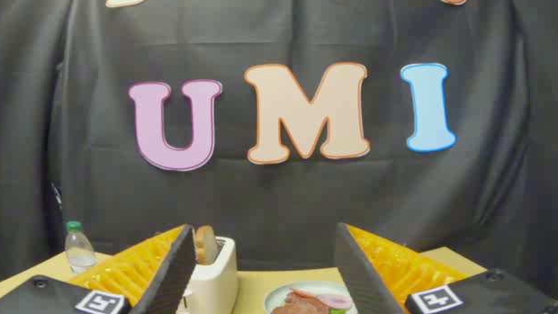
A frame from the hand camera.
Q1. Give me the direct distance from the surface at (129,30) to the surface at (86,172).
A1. roughly 56.2cm

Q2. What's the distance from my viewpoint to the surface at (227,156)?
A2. roughly 81.6cm

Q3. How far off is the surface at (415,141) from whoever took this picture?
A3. roughly 79.8cm

